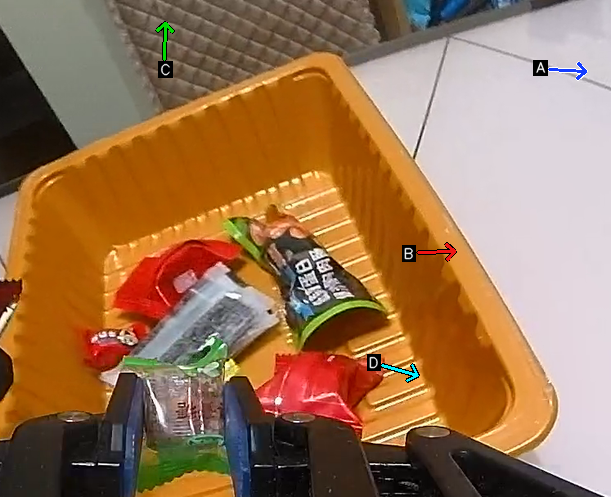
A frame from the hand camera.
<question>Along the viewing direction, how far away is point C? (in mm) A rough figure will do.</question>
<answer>roughly 989 millimetres</answer>
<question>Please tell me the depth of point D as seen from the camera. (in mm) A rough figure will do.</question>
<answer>roughly 274 millimetres</answer>
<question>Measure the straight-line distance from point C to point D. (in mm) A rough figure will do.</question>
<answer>roughly 890 millimetres</answer>
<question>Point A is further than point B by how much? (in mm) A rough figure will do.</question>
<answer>roughly 161 millimetres</answer>
